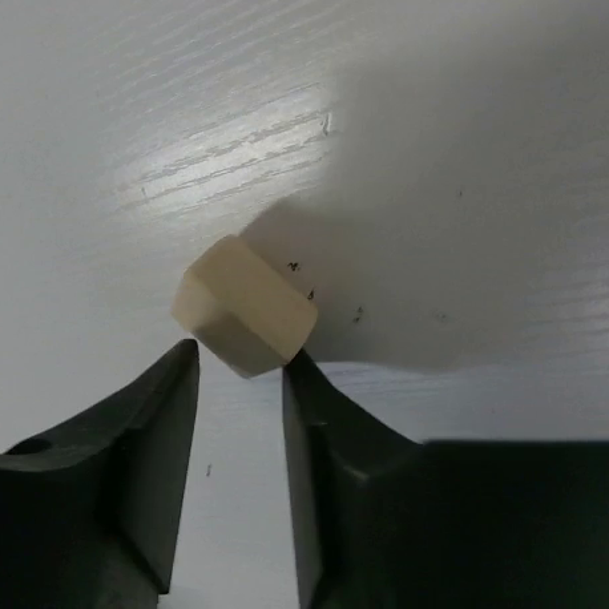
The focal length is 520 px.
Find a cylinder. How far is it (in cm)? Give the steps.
Position in the image: (243, 321)
Opposite edges: (192, 265), (293, 355)
Size in the image = √((293 − 192)² + (355 − 265)²) = 135 px
Physical size ≈ 3.3 cm
Distance from the camera = focal length × physical size / size in the image = 520 × 3.3 / 135 = 12.7 cm
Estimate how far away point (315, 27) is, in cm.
11.4
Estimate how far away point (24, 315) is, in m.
0.185
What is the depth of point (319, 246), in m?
0.135
